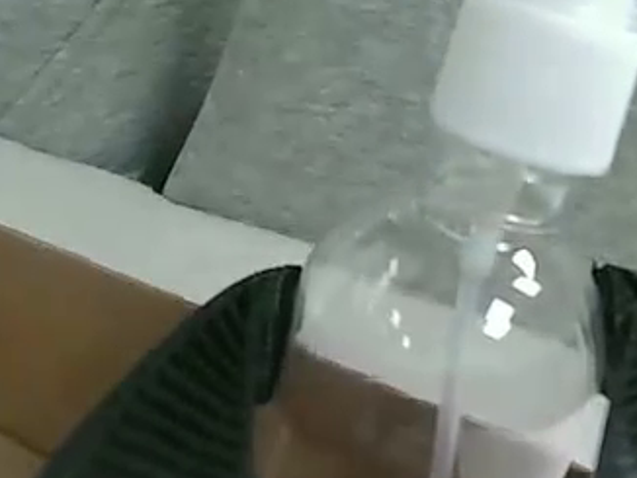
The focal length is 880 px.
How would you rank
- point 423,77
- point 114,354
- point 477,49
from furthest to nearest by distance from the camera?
point 423,77 → point 114,354 → point 477,49

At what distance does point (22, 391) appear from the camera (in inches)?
8.17

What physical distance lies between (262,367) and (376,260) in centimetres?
2.0

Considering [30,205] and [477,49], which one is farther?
[30,205]

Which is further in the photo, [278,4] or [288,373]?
[278,4]

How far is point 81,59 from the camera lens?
1.109 ft

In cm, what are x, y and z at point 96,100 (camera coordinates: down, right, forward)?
(-5.3, -8.3, 34.6)

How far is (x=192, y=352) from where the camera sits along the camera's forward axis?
11.2cm

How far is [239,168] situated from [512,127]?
0.709 feet

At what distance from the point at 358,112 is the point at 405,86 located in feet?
0.065

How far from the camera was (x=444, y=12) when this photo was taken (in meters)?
0.255

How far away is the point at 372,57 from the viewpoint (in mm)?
274

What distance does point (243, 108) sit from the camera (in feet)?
0.983

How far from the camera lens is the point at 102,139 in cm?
35.4

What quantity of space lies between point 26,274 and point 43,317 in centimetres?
1.0

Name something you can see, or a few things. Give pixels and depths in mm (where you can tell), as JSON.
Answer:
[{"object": "spray-topped clear bottle", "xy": [483, 260]}, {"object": "cardboard box", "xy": [65, 356], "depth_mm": 201}]

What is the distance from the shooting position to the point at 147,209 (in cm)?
32.8

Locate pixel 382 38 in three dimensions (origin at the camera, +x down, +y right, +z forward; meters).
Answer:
(-0.062, 0.019, 0.269)
